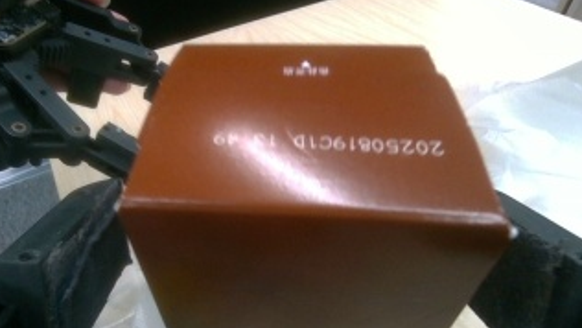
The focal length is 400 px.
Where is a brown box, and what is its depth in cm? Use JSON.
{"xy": [314, 192], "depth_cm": 5.7}
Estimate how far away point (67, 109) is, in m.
0.173
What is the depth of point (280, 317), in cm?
6.7
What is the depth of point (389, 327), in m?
0.061
